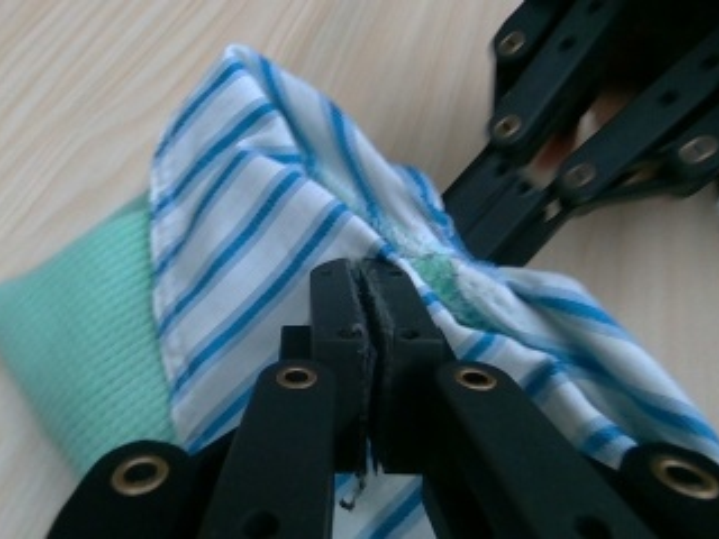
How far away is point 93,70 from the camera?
19.5 cm

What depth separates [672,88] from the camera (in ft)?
0.364

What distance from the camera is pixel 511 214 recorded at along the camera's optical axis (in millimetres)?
119

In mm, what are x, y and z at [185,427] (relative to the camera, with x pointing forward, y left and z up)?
(103, 38, -34)

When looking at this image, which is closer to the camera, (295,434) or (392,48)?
(295,434)

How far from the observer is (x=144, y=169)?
0.580 ft

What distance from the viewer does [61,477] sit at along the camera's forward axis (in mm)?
123

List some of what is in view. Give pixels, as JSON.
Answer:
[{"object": "striped cloth", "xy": [250, 203]}]

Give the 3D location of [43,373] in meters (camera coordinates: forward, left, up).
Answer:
(0.127, 0.087, -0.029)

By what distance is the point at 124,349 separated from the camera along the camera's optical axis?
12.8 centimetres

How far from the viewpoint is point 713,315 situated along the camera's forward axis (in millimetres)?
210

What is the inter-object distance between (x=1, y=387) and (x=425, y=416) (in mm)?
124

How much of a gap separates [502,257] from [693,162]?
1.72 inches

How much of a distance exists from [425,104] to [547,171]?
0.125m

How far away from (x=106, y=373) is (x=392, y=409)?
0.085 metres

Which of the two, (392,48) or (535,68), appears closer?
(535,68)

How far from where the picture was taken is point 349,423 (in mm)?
77

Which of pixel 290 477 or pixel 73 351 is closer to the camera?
pixel 290 477
